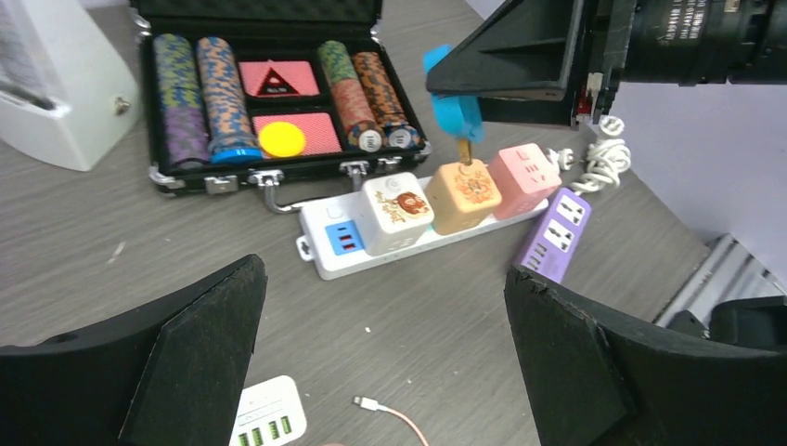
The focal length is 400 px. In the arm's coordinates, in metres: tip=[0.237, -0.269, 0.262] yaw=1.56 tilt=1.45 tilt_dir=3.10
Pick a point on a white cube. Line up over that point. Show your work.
White cube: at (392, 213)
Where the gripper would land: (310, 394)
Error right in the picture: about 0.048 m
Error up in the picture: about 0.139 m
Picture right, in the arm's axes = (cos(yaw), sin(yaw)) = (cos(1.56), sin(1.56)) = (0.011, 1.000)
Picture up, in the arm's axes = (-sin(yaw), cos(yaw)) = (-1.000, 0.011)
Move = error right * picture right + error up * picture up = 0.048 * (0.011, 1.000) + 0.139 * (-1.000, 0.011) = (-0.138, 0.050) m
Target = tip + move = (0.237, -0.269) + (-0.138, 0.050) = (0.099, -0.219) m
Distance to move = sqrt((-0.138)^2 + 0.050^2) = 0.147 m
Lined up before moving (within 0.02 m)? 0.147 >= 0.02, so no
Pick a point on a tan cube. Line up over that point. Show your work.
Tan cube: at (463, 194)
Where the gripper would land: (310, 394)
Error right in the picture: about 0.120 m
Error up in the picture: about 0.173 m
Picture right, in the arm's axes = (cos(yaw), sin(yaw)) = (cos(1.56), sin(1.56)) = (0.011, 1.000)
Picture up, in the arm's axes = (-sin(yaw), cos(yaw)) = (-1.000, 0.011)
Move = error right * picture right + error up * picture up = 0.120 * (0.011, 1.000) + 0.173 * (-1.000, 0.011) = (-0.172, 0.122) m
Target = tip + move = (0.237, -0.269) + (-0.172, 0.122) = (0.065, -0.147) m
Distance to move = sqrt((-0.172)^2 + 0.122^2) = 0.211 m
Lined up before moving (within 0.02 m)? 0.211 >= 0.02, so no
